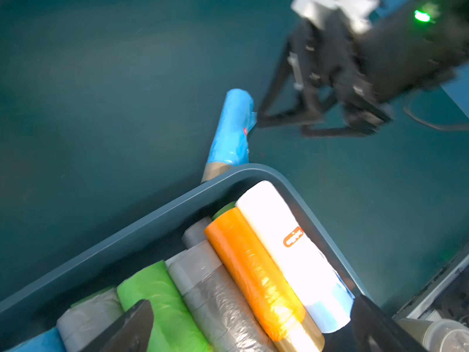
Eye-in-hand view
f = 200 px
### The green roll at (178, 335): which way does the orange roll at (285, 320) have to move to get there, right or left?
Left.

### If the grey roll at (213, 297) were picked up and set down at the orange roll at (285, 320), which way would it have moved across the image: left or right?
Right.

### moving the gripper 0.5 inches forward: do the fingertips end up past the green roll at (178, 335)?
No.

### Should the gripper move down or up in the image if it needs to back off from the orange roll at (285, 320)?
Up.

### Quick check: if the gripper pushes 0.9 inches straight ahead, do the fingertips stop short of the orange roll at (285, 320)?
Yes.

